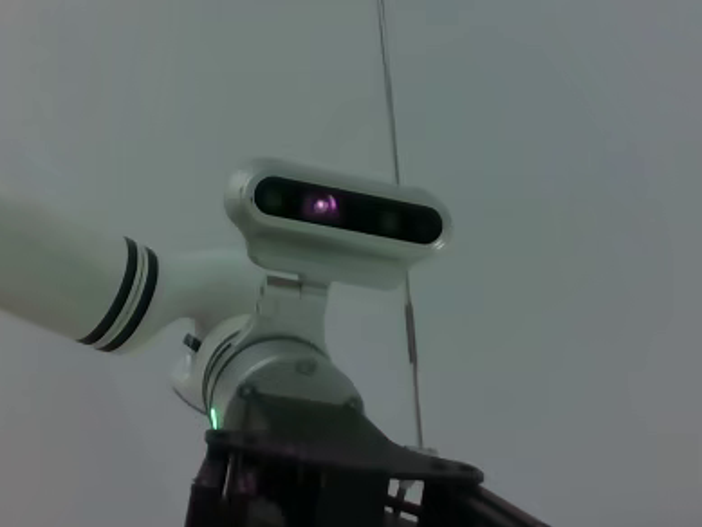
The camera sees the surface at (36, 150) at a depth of 30.1in.
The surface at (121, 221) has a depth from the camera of 30.3in.
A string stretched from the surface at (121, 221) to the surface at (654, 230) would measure 14.9in.
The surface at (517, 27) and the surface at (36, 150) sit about 13.7in from each other.
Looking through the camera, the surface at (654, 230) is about 30.8in away.
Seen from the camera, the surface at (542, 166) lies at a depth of 30.5in.
